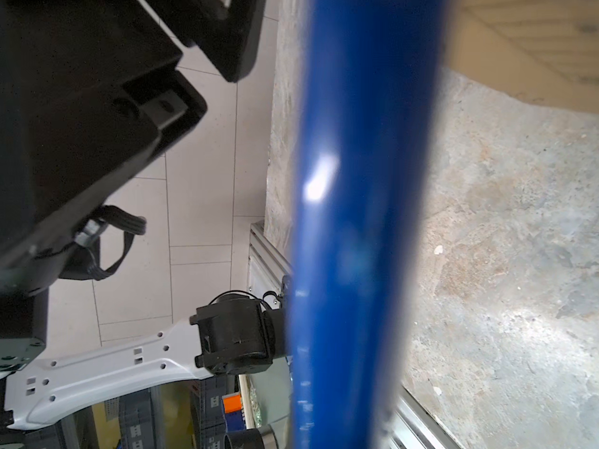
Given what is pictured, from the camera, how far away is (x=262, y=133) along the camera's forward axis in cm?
66.5

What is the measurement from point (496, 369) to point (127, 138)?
0.242 m

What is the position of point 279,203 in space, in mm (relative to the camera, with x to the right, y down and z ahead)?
(-33, -29, 571)

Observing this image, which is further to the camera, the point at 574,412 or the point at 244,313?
the point at 244,313

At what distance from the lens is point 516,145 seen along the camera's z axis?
0.199 meters

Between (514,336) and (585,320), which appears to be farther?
(514,336)

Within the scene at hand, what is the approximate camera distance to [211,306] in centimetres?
38.7

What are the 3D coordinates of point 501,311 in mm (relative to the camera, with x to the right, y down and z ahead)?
(137, 55, 202)

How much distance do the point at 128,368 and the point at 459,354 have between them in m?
0.331

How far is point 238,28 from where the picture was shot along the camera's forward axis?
5.35 inches

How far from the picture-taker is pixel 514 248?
0.196 meters

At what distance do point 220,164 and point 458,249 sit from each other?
20.15 inches

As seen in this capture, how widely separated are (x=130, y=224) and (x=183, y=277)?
1.858 ft

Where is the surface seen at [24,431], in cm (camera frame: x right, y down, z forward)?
(-27.5, 19.4, 32.3)

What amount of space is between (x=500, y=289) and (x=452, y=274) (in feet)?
0.130

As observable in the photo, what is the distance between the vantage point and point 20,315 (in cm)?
18.3

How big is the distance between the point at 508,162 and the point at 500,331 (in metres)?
0.105

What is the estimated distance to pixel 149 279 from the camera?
662mm

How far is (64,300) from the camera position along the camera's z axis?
0.612 meters

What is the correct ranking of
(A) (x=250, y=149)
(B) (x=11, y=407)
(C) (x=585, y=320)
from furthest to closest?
(A) (x=250, y=149) > (B) (x=11, y=407) > (C) (x=585, y=320)

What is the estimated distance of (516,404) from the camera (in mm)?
188

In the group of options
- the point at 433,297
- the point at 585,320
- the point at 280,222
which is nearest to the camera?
the point at 585,320

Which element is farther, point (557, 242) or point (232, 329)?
point (232, 329)
